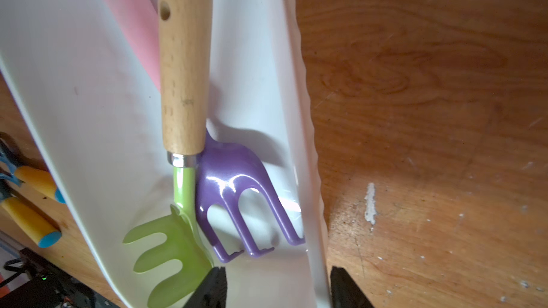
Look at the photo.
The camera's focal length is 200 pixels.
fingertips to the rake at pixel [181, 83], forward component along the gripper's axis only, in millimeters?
42 millimeters

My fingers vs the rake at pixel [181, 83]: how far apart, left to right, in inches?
Left by 2.0 inches

